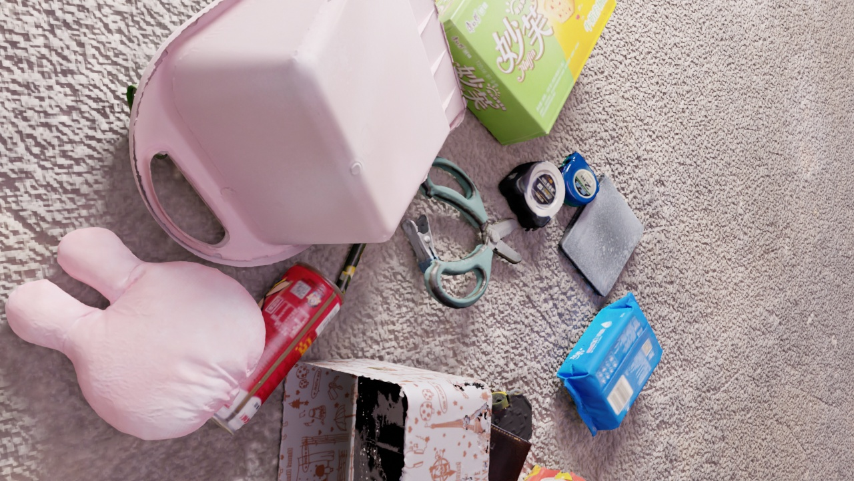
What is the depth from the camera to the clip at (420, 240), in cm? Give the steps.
Edge pixels: (405, 219), (426, 270)
True size across the view ≈ 5.3 cm
Size in pixels = √((426 - 405)² + (270 - 219)²) = 55 px
Focal length ≈ 610 px
Depth = focal length × true size / size in pixels = 610 × 5.3 / 55 = 58.8 cm
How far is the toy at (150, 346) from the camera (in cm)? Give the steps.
Edge pixels: (62, 238), (229, 402)
True size across the view ≈ 15.9 cm
Size in pixels = √((229 - 62)² + (402 - 238)²) = 234 px
Depth = focal length × true size / size in pixels = 610 × 15.9 / 234 = 41.4 cm
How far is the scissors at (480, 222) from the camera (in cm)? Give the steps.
Edge pixels: (451, 161), (453, 308)
True size across the view ≈ 14.6 cm
Size in pixels = √((453 - 451)² + (308 - 161)²) = 147 px
Depth = focal length × true size / size in pixels = 610 × 14.6 / 147 = 60.6 cm
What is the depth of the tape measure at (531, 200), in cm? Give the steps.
Edge pixels: (516, 166), (549, 221)
True size across the view ≈ 7.1 cm
Size in pixels = √((549 - 516)² + (221 - 166)²) = 64 px
Depth = focal length × true size / size in pixels = 610 × 7.1 / 64 = 67.7 cm
